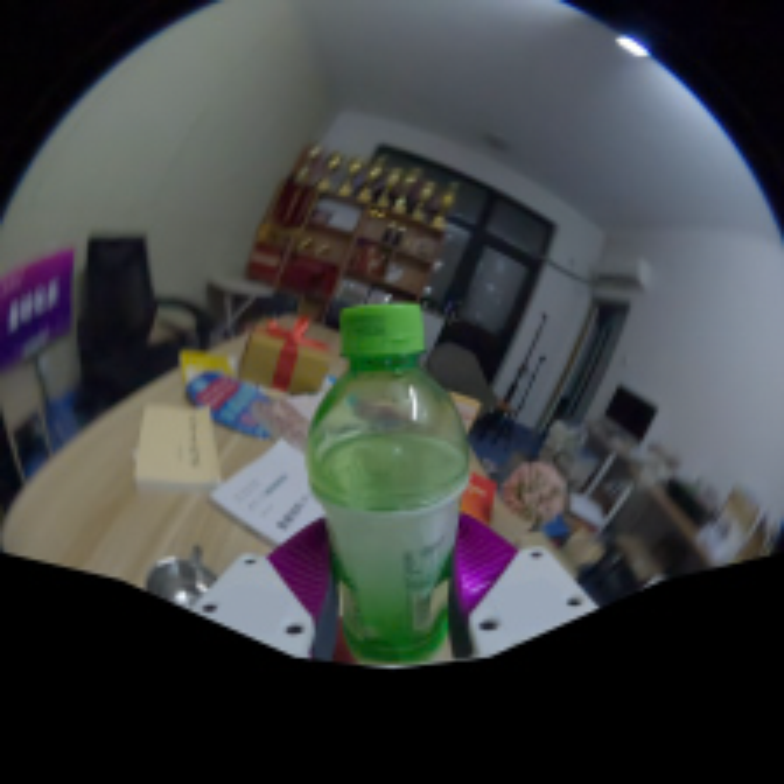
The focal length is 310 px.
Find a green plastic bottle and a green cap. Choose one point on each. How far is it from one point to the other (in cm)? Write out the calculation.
Green plastic bottle: at (386, 491), depth ≈ 8.2 cm
Green cap: at (383, 341), depth ≈ 8.8 cm
Offset across the image ≈ 4.2 cm
Depth offset = 8.8 - 8.2 = 0.6 cm
Distance = sqrt(offset across the image^2 + depth offset^2) = sqrt(4.2^2 + 0.6^2) = 4.2 cm
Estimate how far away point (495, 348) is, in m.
3.40
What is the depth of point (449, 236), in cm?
294.8
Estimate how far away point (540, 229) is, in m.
2.91
